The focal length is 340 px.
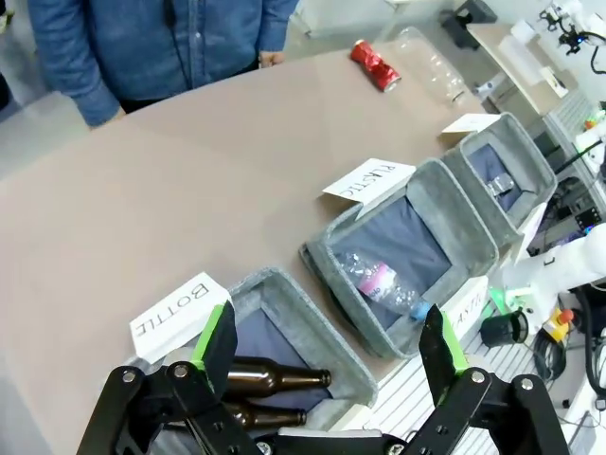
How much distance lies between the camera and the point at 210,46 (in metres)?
0.576

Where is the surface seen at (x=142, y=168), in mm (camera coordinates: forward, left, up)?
(502, 257, 102)

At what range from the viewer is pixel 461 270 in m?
0.597

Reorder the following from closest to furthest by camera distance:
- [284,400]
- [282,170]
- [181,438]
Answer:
[181,438] < [284,400] < [282,170]

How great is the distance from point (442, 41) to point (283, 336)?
3.062 meters

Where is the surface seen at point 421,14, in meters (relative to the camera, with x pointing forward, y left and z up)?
(2.422, -1.018, 1.871)

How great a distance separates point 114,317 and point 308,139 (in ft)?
1.442

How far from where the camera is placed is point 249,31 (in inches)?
23.57

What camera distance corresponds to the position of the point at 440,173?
0.564m

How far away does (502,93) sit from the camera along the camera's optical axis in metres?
2.350

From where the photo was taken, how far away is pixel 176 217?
0.495m

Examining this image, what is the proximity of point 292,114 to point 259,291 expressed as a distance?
0.340 metres

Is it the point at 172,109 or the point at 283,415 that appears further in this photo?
the point at 172,109

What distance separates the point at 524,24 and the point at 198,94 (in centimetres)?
197.7

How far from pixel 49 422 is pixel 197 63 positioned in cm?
66.9

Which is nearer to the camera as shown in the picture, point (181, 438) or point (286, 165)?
point (181, 438)

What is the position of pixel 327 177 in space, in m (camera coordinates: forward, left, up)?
(0.595, -0.042, 0.096)

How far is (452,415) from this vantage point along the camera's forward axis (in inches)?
2.94

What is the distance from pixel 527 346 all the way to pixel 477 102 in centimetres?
69.9

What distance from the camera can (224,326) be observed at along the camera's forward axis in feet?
0.414

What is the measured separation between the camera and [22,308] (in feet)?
1.231

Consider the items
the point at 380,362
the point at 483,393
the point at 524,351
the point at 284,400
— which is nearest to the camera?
the point at 483,393
